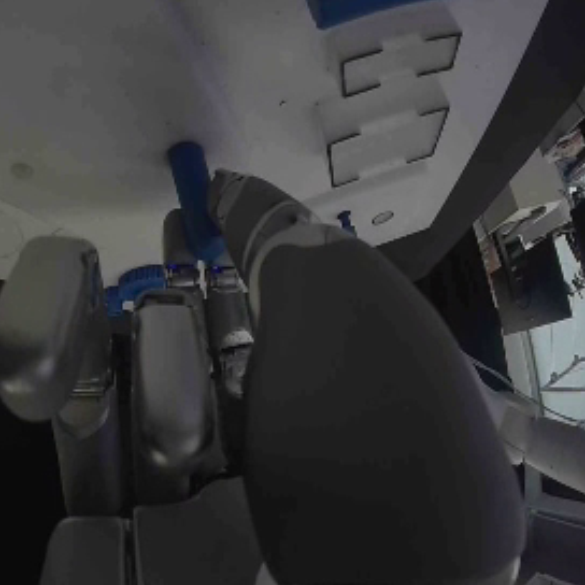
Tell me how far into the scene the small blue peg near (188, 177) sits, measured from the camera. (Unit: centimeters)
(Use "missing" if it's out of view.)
11.2

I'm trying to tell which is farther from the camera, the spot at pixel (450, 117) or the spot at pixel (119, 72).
spot at pixel (450, 117)

